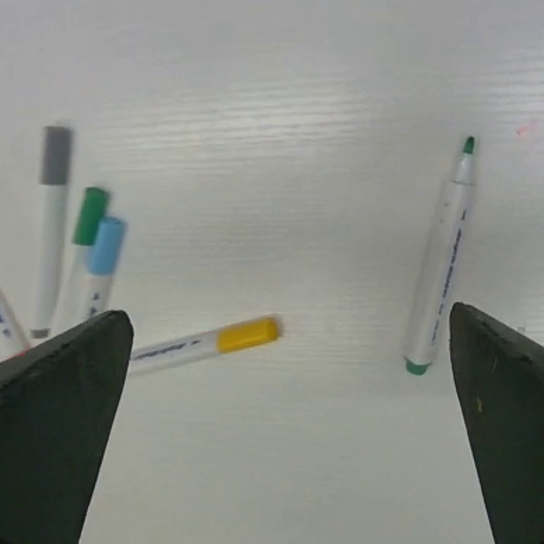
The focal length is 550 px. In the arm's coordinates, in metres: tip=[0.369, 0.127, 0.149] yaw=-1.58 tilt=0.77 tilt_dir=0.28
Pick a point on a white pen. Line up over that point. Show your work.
White pen: pixel (434, 297)
Going straight down, the gripper lands at: (366, 252)
Offset right in the image: about 0.033 m
Offset up in the image: about -0.021 m
Image right, in the arm's axes = (cos(yaw), sin(yaw)) = (cos(-1.58), sin(-1.58)) = (-0.009, -1.000)
Image up, in the arm's axes = (-sin(yaw), cos(yaw)) = (1.000, -0.009)
Move = offset right * image right + offset up * image up = 0.033 * (-0.009, -1.000) + (-0.021) * (1.000, -0.009) = (-0.021, -0.033) m
Goal = tip + move = (0.369, 0.127) + (-0.021, -0.033) = (0.348, 0.094) m
Length of the move = sqrt((-0.021)^2 + (-0.033)^2) = 0.039 m
Lined up before the move (within 0.02 m)? 0.039 >= 0.02, so no
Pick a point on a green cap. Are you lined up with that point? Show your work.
Green cap: pixel (95, 203)
Going straight down, the gripper lands at: (366, 252)
Offset right in the image: about -0.143 m
Offset up in the image: about 0.024 m
Image right, in the arm's axes = (cos(yaw), sin(yaw)) = (cos(-1.58), sin(-1.58)) = (-0.009, -1.000)
Image up, in the arm's axes = (-sin(yaw), cos(yaw)) = (1.000, -0.009)
Move = offset right * image right + offset up * image up = -0.143 * (-0.009, -1.000) + 0.024 * (1.000, -0.009) = (0.025, 0.143) m
Goal = tip + move = (0.369, 0.127) + (0.025, 0.143) = (0.394, 0.270) m
Length of the move = sqrt(0.025^2 + 0.143^2) = 0.145 m
Lined up (within 0.02 m)? 0.145 >= 0.02, so no
